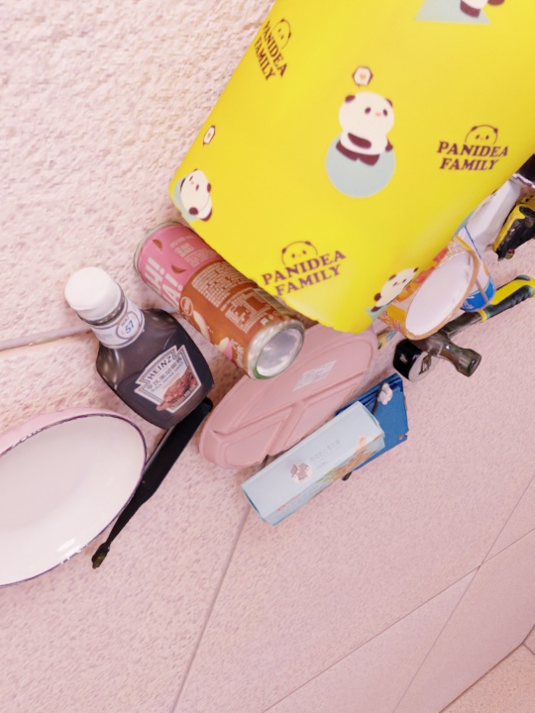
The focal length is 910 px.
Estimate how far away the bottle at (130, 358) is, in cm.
75.2
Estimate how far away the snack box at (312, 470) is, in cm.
107.5
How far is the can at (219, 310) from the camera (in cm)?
69.9
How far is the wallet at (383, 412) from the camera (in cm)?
118.9
